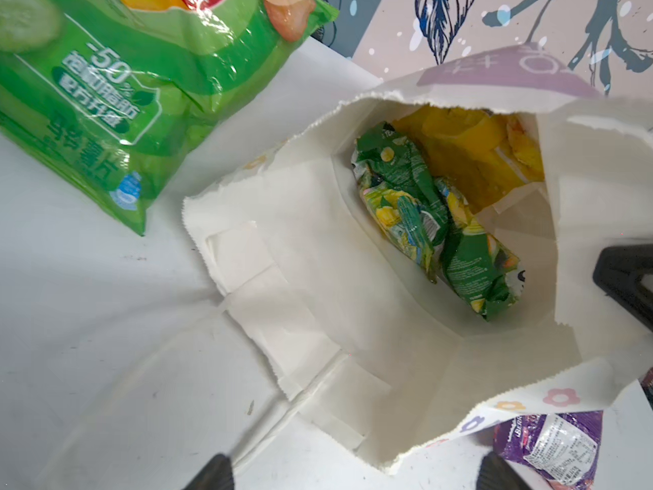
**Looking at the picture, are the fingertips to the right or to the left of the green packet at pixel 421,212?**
left

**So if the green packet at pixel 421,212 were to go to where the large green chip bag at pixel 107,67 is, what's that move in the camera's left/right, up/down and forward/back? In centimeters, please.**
left 18.1 centimetres, then up 5.5 centimetres, then back 9.3 centimetres

